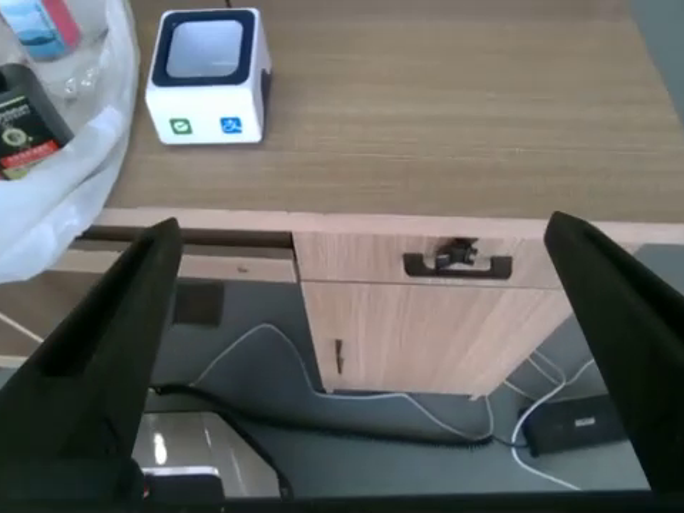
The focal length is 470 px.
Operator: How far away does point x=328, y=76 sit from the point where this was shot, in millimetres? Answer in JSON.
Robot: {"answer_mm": 487}
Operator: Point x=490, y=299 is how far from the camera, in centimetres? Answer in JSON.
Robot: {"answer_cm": 53.0}
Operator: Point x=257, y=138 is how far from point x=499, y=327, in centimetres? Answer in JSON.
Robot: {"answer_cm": 38.9}
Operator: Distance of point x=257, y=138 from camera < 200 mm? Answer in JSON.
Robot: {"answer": false}
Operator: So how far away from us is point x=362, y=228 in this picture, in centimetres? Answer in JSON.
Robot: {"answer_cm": 39.9}
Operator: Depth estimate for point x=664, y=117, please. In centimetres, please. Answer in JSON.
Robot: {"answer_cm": 47.1}
